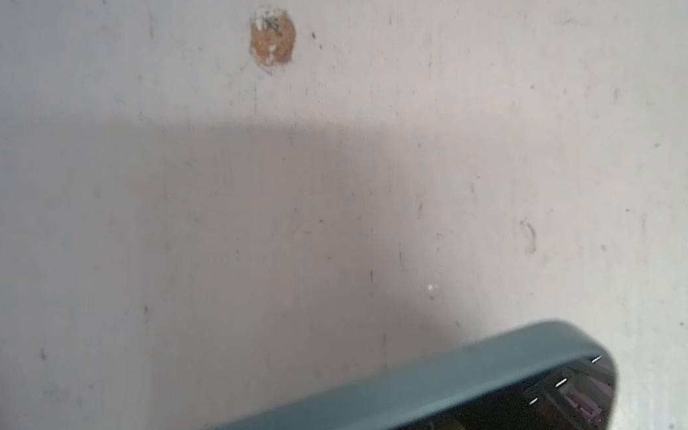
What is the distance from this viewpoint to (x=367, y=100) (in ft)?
0.354

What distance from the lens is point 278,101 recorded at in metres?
0.106

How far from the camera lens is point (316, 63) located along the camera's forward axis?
0.106 m

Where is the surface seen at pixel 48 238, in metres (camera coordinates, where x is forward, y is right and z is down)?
(0.103, -0.064, 0.005)

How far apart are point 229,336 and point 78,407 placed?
1.39 inches

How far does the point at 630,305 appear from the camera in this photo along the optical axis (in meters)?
0.116

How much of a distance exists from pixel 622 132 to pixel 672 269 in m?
0.039

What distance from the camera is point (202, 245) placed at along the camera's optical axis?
10.6 centimetres

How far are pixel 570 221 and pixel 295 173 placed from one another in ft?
0.239

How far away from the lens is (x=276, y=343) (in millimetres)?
108

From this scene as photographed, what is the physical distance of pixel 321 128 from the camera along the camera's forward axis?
107 millimetres

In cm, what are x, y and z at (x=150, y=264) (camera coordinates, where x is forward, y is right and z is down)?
(10.5, -4.3, 1.1)

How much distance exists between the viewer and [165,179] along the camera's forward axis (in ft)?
0.342

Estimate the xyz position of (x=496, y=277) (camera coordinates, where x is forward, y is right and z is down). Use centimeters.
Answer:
(11.2, 4.0, 1.5)

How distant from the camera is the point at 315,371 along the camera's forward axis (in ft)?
0.358

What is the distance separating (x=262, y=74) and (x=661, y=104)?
0.106 meters

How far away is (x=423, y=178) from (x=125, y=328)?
0.253 feet

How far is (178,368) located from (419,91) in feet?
0.278
